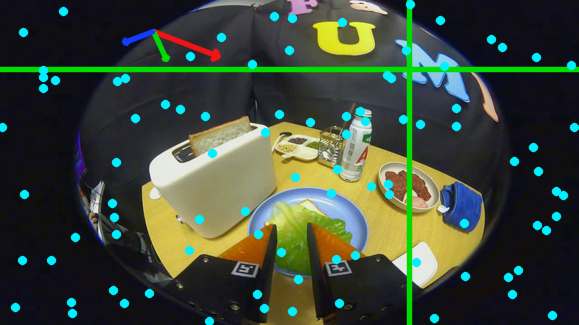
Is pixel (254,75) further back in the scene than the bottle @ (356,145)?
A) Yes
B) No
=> A)
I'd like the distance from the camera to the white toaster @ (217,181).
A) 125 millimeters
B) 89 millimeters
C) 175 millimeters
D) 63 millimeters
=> C)
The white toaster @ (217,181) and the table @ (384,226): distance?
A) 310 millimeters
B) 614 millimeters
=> A)
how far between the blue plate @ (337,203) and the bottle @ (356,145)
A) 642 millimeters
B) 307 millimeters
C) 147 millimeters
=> C)
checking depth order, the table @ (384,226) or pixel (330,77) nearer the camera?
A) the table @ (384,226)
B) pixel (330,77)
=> A)
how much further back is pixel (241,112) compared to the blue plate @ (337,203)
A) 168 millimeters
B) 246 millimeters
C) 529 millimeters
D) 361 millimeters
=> C)
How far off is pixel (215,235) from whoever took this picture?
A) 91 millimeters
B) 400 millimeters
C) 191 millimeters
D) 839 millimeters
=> C)
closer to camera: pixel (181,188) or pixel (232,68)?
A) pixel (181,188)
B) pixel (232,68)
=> A)
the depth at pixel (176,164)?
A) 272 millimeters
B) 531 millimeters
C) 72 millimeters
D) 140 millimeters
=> D)
